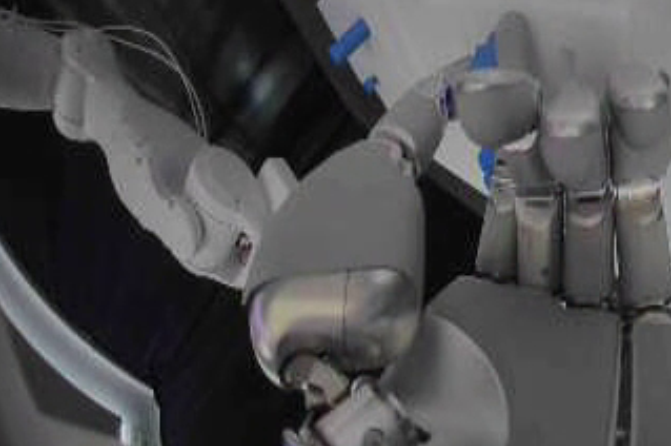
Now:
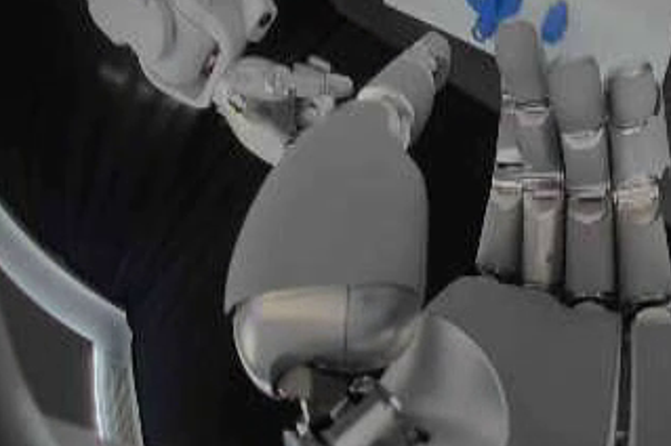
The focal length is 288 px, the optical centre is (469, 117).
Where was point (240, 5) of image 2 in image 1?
[265, 190]
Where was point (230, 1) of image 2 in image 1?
[255, 188]
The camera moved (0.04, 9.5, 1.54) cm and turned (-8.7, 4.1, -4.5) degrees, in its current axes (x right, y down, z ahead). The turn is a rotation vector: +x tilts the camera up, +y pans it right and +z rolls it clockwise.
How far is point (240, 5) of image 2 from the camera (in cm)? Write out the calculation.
Same point in image 1: (265, 190)
Lens distortion: too large to triangulate
Depth by eye ≈ 22.3 cm
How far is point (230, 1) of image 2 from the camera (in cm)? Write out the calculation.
Same point in image 1: (255, 188)
Lens distortion: too large to triangulate
Depth by eye ≈ 21.1 cm
